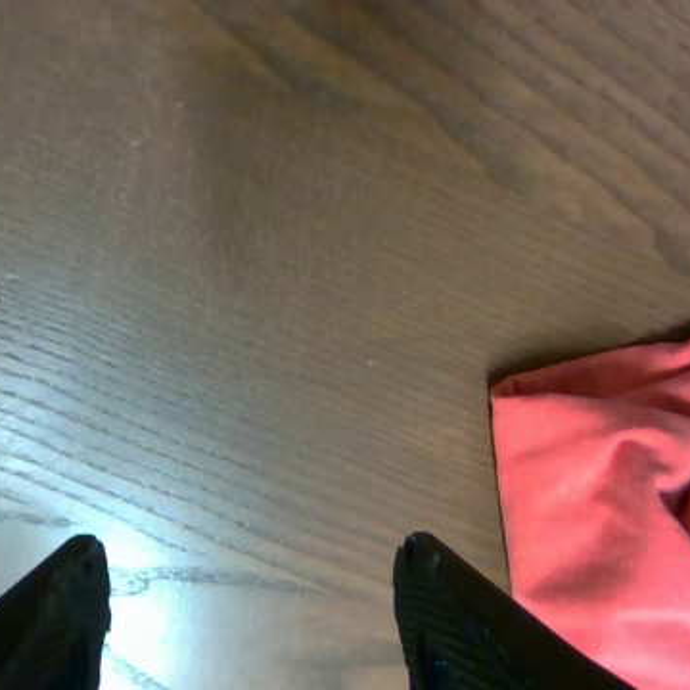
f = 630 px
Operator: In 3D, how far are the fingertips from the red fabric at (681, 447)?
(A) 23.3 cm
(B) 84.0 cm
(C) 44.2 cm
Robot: A
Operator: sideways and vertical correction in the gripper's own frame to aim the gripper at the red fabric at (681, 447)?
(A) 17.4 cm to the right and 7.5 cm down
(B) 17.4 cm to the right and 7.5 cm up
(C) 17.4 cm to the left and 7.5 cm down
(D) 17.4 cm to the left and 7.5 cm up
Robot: A
